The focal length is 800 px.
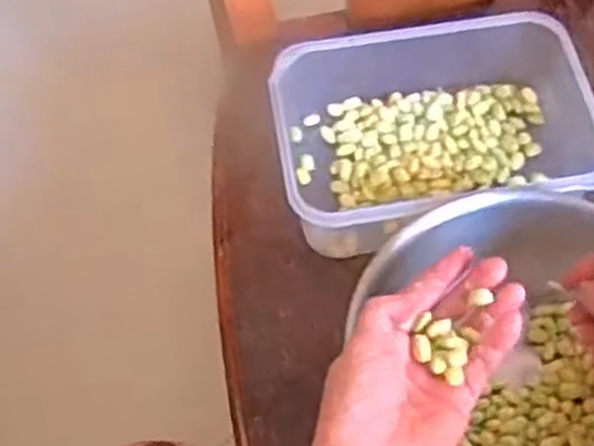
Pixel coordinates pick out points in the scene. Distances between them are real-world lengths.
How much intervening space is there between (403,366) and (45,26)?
4.401 feet

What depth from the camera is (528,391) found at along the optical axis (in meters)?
0.507

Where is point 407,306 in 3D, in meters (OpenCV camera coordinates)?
(0.059, 0.044, 0.420)

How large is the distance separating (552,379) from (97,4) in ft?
4.300

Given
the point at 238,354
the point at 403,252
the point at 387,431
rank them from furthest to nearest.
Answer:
the point at 238,354 → the point at 403,252 → the point at 387,431

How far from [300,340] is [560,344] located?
17.3 cm

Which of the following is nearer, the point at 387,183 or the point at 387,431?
the point at 387,431

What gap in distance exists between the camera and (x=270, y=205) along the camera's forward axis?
1.959 ft

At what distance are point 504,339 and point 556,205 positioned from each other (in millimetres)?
126

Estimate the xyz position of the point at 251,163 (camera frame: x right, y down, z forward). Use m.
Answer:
(-0.034, -0.045, 0.610)

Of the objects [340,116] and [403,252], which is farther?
[340,116]

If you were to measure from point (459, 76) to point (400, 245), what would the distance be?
21.3cm

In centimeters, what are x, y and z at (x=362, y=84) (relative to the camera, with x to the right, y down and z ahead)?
(5.2, -11.0, 64.4)

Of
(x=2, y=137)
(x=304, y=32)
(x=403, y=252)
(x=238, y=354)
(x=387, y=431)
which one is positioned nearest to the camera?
(x=387, y=431)

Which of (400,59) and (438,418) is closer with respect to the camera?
(438,418)

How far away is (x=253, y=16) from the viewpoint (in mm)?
643

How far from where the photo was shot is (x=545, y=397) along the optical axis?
503 mm

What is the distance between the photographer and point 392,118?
60.8 cm

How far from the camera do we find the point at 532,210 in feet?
1.627

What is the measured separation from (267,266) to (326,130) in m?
0.117

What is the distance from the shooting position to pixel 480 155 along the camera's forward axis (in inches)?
23.40

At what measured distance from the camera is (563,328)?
523 mm

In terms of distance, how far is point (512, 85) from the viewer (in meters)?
0.629
